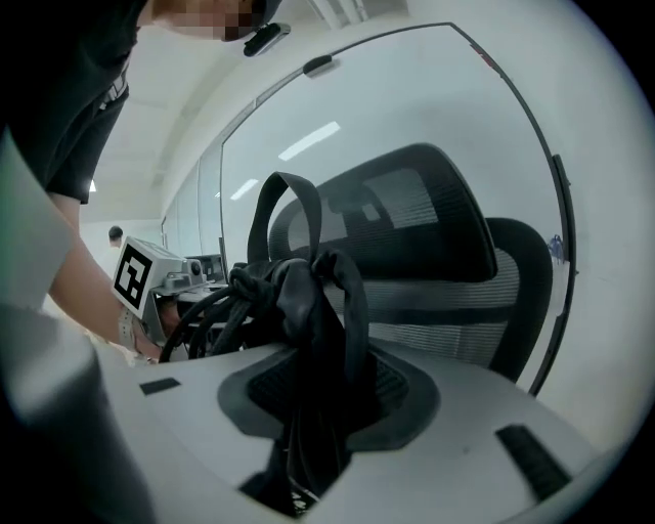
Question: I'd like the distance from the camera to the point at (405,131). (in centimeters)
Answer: 28.3cm

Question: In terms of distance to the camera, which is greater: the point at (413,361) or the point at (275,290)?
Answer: the point at (275,290)

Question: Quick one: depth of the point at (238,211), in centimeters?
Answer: 63.7cm

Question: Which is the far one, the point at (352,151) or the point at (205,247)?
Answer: the point at (205,247)

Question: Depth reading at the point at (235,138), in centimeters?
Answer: 60.6cm

